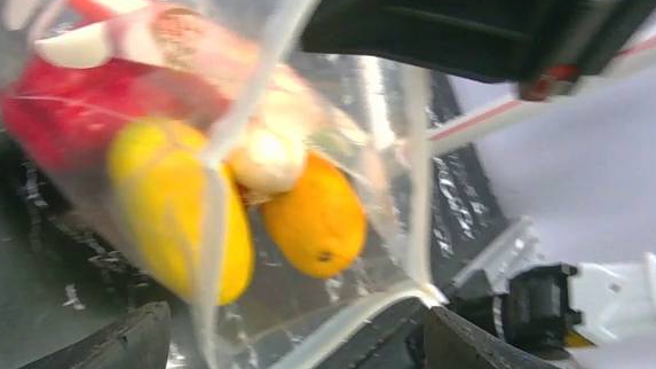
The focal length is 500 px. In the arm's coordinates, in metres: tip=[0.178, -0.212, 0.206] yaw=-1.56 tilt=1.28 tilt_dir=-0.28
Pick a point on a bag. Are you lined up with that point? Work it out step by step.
Bag: at (188, 70)
Going straight down, the gripper lands at: (69, 355)
Offset right in the image ≈ -0.021 m (measured parallel to the ground, though from here the point appears right of the landing spot)
Offset up in the image ≈ 0.097 m
Image right, in the arm's axes = (cos(yaw), sin(yaw)) = (cos(-1.56), sin(-1.56)) = (0.011, -1.000)
Image up, in the arm's axes = (-sin(yaw), cos(yaw)) = (1.000, 0.011)
Move = offset right · image right + offset up · image up = -0.021 · (0.011, -1.000) + 0.097 · (1.000, 0.011) = (0.097, 0.022) m
New position = tip + move = (0.178, -0.212) + (0.097, 0.022) = (0.275, -0.190) m
Length of the move = √(0.097² + 0.022²) = 0.099 m
Lined up (within 0.02 m)? 0.099 ≥ 0.02, so no
